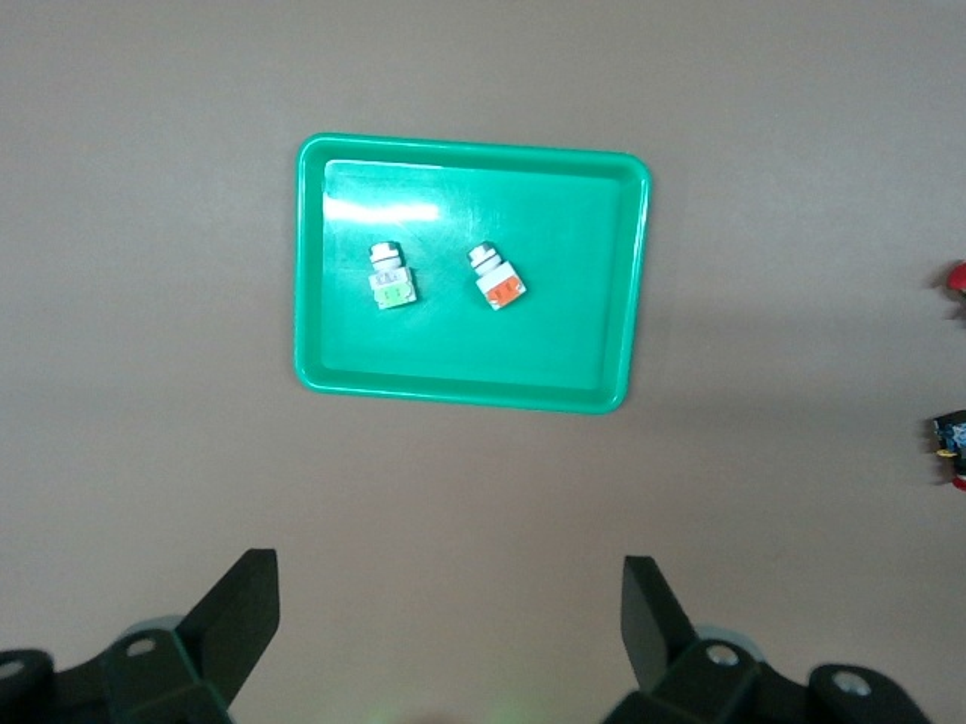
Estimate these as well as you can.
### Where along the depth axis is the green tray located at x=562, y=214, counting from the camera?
The depth is 580 mm.

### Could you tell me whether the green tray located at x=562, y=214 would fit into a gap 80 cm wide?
Yes.

